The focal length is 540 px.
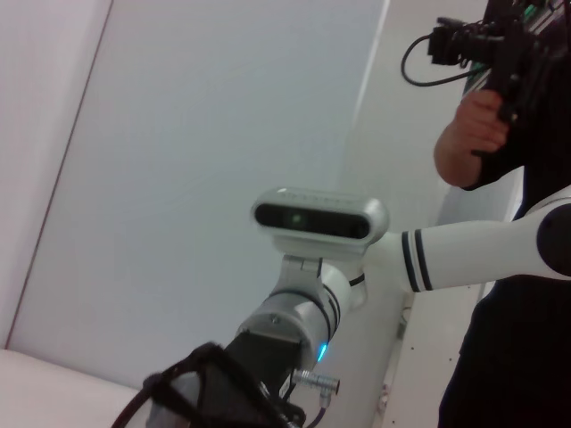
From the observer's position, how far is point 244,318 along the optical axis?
0.757 meters

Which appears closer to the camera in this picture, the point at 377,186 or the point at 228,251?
the point at 228,251

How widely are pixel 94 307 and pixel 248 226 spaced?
9.61 inches

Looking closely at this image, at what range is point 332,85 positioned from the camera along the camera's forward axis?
30.31 inches

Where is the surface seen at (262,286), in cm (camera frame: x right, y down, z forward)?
(-2.3, 9.9, 75.9)

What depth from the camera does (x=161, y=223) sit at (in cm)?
77.2

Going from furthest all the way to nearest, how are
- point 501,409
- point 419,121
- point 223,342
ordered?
point 419,121 > point 501,409 > point 223,342

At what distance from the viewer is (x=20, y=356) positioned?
0.751 metres

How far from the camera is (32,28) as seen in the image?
25.73 inches

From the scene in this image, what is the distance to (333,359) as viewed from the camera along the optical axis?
67.60 inches

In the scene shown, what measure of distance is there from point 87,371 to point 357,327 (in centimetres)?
112.7

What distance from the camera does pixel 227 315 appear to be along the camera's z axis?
0.758 meters

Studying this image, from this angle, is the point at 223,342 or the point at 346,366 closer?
the point at 223,342

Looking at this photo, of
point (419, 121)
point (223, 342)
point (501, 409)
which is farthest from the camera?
point (419, 121)

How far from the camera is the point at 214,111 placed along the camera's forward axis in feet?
2.553

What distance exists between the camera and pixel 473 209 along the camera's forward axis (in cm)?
176.5

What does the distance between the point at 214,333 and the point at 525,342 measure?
479 mm

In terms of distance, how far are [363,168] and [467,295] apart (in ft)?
1.662

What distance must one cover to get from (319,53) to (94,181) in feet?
1.215

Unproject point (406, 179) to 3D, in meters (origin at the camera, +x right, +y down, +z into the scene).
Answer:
(0.409, -0.118, 1.753)

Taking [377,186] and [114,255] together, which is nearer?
[114,255]

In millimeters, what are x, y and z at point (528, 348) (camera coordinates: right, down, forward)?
(382, 203, 843)

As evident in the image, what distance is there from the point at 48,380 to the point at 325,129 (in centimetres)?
49.1
